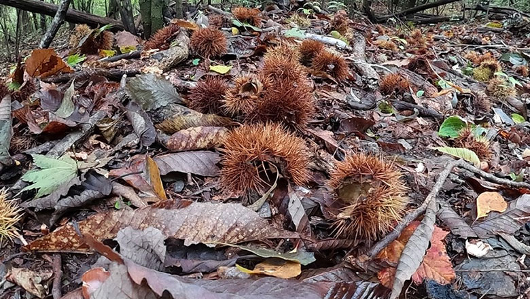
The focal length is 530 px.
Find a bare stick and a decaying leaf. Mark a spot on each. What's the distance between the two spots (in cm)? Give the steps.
Bare stick: at (414, 213), depth ≈ 36.4 cm
Decaying leaf: at (168, 224), depth ≈ 34.6 cm
Difference across the image ≈ 16.7 cm
Depth difference = 36.4 - 34.6 = 1.8 cm
Total distance = sqrt(difference across the image^2 + depth difference^2) = sqrt(16.7^2 + 1.8^2) = 16.8 cm
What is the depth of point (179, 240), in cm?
34.1
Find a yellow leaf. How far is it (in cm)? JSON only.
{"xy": [275, 268], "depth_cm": 32.1}
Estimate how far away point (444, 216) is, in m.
0.395
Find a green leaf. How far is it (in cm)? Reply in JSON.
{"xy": [286, 255], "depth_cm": 32.8}
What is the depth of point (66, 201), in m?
0.369
